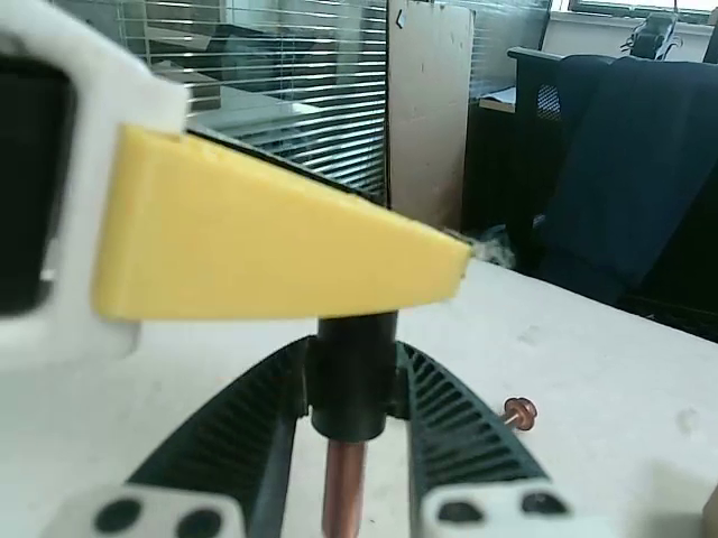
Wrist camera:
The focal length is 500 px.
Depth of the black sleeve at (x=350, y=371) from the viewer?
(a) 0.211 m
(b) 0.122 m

(b)

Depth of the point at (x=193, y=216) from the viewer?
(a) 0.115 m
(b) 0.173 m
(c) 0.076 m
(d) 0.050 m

(c)

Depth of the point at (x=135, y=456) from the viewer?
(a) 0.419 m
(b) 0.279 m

(b)

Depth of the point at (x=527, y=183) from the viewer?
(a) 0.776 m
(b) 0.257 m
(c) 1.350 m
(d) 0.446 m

(a)

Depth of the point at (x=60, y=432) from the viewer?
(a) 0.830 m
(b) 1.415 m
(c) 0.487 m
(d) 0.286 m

(d)

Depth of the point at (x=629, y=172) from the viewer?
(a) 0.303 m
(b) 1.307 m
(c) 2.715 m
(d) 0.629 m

(d)

